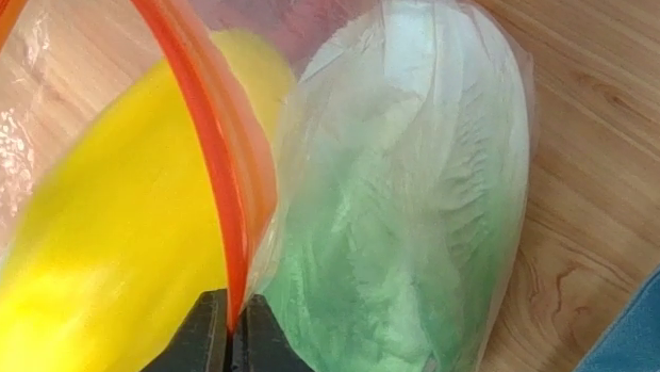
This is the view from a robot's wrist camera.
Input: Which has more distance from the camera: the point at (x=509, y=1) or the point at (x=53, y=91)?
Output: The point at (x=53, y=91)
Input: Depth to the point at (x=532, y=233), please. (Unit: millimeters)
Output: 331 mm
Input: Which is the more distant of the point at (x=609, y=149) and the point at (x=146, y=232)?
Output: The point at (x=609, y=149)
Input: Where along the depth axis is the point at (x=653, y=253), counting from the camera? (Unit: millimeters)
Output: 309 mm
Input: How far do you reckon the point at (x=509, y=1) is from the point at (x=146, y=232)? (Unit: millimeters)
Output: 242 mm
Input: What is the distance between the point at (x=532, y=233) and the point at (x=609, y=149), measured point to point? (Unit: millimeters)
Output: 48 mm
